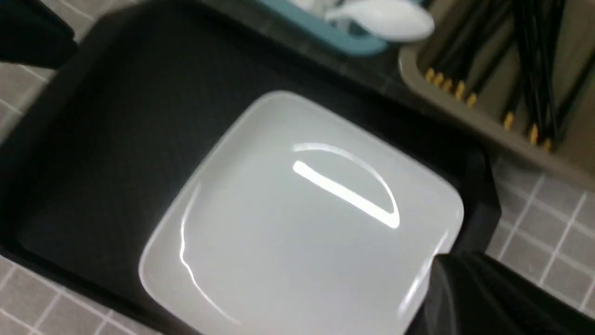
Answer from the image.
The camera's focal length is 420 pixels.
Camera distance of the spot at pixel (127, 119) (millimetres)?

approximately 411 mm

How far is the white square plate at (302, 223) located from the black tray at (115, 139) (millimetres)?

approximately 196 mm

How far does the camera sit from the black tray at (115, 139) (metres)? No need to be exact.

approximately 0.41 m

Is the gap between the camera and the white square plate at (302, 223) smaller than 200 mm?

no

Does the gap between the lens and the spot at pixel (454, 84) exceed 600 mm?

no

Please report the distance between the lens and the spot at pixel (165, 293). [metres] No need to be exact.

approximately 0.38 m

